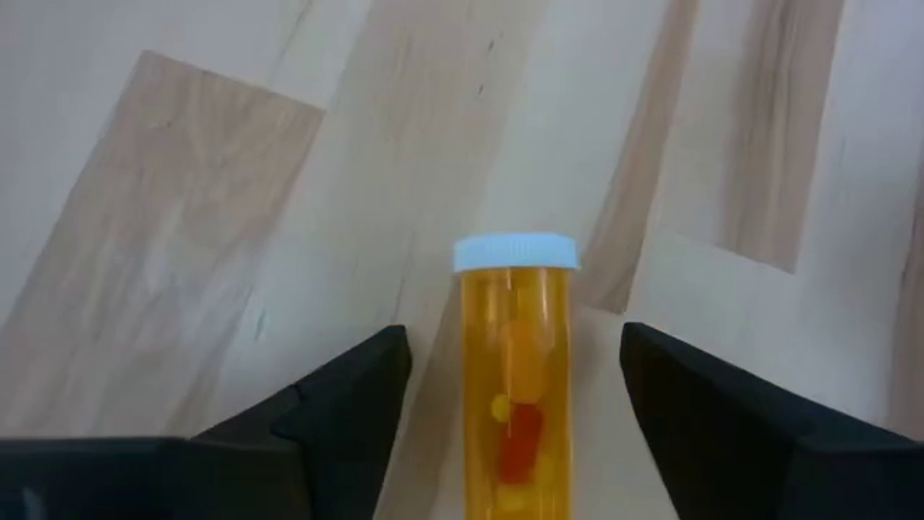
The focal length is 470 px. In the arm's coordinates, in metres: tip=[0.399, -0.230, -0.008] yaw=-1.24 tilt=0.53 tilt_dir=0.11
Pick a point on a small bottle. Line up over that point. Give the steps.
Small bottle: pixel (514, 267)
Spot straight below the gripper: (510, 346)
Error right in the image: about -0.005 m
Error up in the image: about 0.014 m
Image right, in the arm's axes = (cos(yaw), sin(yaw)) = (cos(-1.24), sin(-1.24)) = (0.325, -0.946)
Image up, in the arm's axes = (-sin(yaw), cos(yaw)) = (0.946, 0.325)
Move = error right * image right + error up * image up = -0.005 * (0.325, -0.946) + 0.014 * (0.946, 0.325) = (0.012, 0.009) m
New position = tip + move = (0.399, -0.230) + (0.012, 0.009) = (0.411, -0.221) m
Length of the move = sqrt(0.012^2 + 0.009^2) = 0.015 m
Lined up before moving (within 0.02 m)? 0.015 < 0.02, so yes
